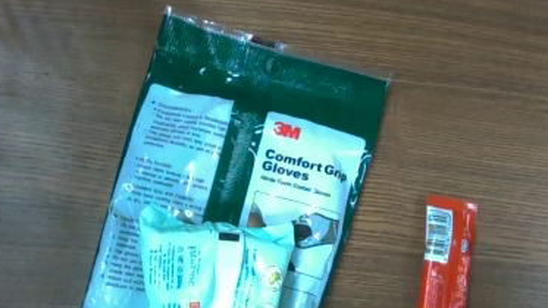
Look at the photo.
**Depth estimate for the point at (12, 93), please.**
287 mm

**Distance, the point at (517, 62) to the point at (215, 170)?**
208 mm

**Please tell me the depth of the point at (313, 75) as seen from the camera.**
290 mm

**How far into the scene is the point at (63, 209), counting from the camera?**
278 mm

